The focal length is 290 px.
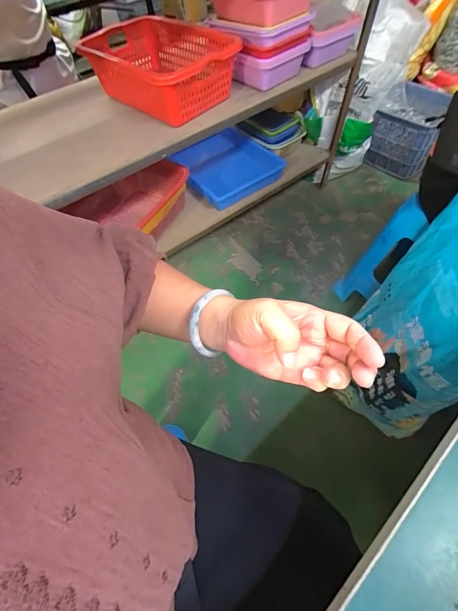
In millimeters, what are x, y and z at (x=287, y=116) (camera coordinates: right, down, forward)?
(265, -862, 1254)

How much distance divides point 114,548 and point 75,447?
5.8 centimetres

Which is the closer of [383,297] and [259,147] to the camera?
[383,297]

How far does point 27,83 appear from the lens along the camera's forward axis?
101.9 cm

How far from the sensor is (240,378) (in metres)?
1.02

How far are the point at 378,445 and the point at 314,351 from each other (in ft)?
2.46

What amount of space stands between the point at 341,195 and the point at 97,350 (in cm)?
159.1

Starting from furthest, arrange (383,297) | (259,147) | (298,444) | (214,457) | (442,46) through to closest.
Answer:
(442,46), (259,147), (298,444), (383,297), (214,457)

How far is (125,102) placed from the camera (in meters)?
0.89

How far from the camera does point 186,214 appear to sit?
1.13 m

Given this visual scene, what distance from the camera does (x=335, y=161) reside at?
54.53 inches

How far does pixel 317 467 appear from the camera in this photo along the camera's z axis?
0.85m

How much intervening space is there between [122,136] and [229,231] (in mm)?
681

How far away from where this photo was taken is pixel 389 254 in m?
0.89

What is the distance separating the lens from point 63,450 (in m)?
0.15

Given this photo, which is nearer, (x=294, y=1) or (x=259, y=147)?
(x=294, y=1)

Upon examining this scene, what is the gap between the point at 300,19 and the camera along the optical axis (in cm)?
77.1

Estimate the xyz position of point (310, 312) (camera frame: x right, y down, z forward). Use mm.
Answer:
(70, 5, 248)

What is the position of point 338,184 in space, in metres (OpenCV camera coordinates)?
(0.598, -0.659, 1.528)

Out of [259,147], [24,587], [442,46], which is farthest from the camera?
[442,46]

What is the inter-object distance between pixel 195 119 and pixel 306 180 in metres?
0.88

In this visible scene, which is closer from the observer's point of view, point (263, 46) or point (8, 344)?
point (8, 344)

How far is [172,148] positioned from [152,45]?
50.1 cm
